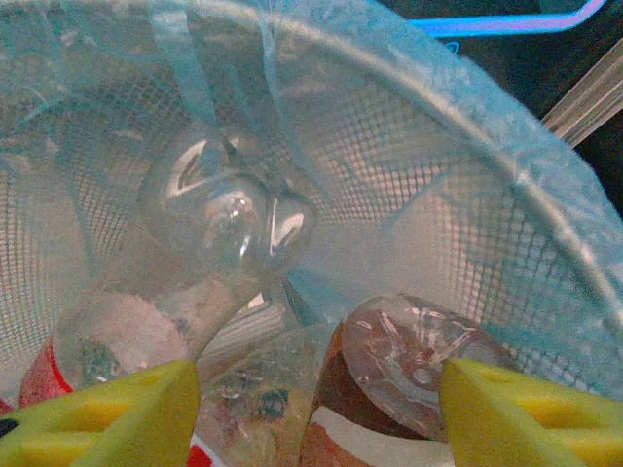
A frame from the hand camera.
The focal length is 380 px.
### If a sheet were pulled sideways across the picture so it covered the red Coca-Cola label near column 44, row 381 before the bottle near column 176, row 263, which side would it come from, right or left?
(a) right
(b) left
b

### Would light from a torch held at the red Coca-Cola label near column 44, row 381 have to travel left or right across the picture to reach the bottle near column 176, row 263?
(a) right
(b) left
a

